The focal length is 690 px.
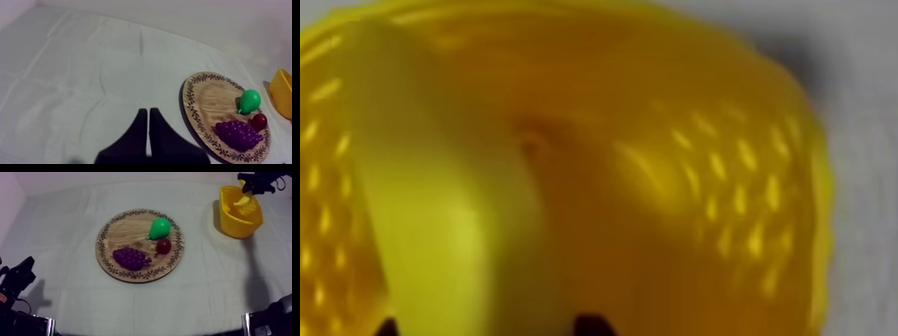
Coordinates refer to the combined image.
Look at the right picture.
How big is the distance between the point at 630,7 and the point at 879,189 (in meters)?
0.168

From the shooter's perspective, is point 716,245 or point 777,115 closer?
point 777,115

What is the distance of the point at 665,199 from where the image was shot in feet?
0.919

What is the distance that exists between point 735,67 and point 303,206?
0.146 meters

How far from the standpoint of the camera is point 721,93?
0.209m

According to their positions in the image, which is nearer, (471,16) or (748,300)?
(471,16)

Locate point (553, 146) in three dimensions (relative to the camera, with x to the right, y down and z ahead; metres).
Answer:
(-0.019, -0.009, 0.281)

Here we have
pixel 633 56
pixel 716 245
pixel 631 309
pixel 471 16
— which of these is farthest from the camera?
pixel 631 309

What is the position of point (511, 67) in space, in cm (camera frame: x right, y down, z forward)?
(-2.9, -3.4, 22.7)

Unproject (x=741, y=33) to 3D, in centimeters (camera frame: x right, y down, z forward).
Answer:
(6.4, -5.9, 29.6)

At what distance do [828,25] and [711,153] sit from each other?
4.22 inches

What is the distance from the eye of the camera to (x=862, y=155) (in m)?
0.292

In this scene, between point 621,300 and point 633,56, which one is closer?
point 633,56

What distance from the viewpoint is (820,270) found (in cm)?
18.9

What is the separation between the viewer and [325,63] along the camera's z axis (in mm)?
190

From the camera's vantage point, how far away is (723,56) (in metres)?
0.188

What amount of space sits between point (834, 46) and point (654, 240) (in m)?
0.122

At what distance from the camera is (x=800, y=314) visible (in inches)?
7.60

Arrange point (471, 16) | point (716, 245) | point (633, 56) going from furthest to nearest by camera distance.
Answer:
point (716, 245)
point (633, 56)
point (471, 16)

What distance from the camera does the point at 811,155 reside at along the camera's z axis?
7.51 inches

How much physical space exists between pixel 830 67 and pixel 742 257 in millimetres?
117

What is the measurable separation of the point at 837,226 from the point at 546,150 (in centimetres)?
13.2

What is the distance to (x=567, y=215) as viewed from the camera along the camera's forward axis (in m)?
0.280
